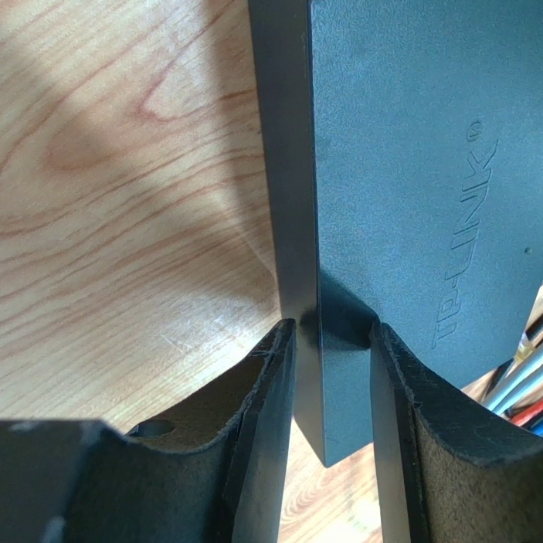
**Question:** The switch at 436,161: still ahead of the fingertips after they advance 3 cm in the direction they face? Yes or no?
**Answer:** No

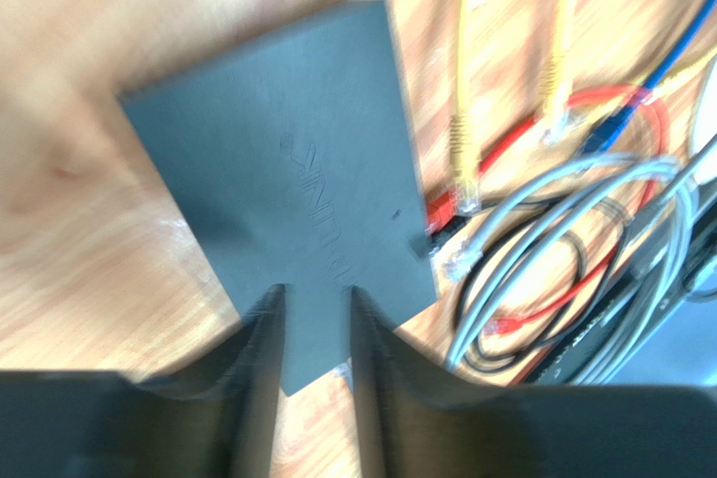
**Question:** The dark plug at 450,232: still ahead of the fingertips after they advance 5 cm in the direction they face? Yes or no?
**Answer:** Yes

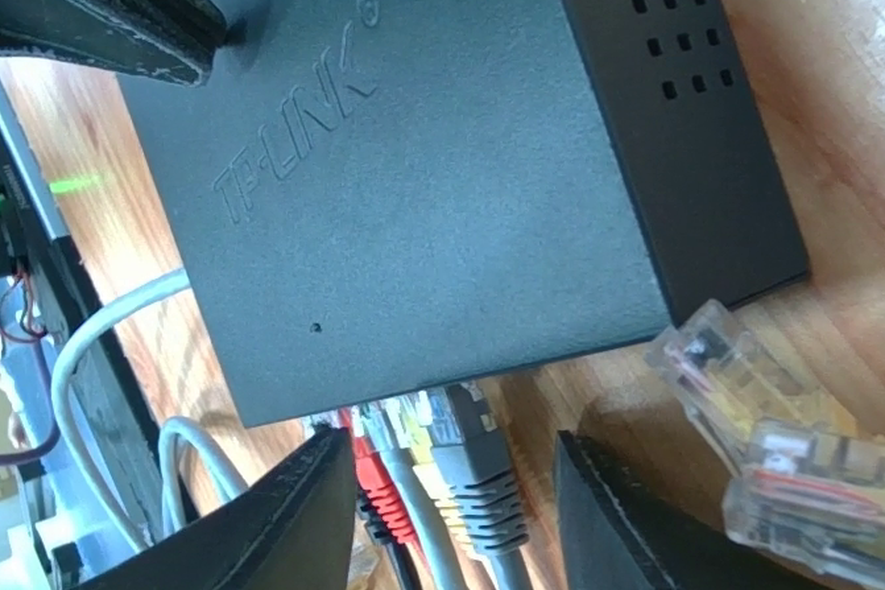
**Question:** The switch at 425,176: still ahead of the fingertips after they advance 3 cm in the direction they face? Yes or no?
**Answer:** No

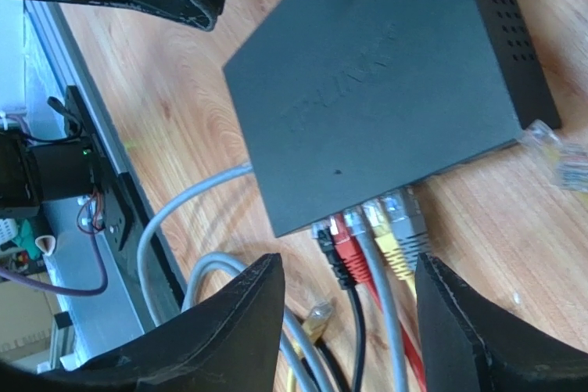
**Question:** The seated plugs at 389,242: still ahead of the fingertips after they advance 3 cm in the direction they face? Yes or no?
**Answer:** Yes

